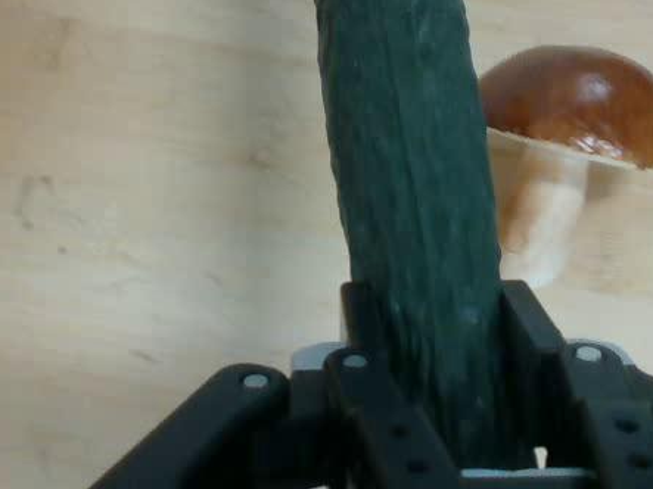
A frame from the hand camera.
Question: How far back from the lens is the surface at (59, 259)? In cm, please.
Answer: about 32.5 centimeters

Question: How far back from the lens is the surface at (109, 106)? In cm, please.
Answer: about 34.1 centimeters

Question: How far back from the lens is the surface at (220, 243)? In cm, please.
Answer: about 32.7 centimeters

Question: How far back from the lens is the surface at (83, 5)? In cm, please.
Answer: about 35.3 centimeters

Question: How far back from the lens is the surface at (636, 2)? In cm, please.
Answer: about 35.9 centimeters

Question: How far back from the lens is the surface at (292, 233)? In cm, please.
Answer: about 32.8 centimeters

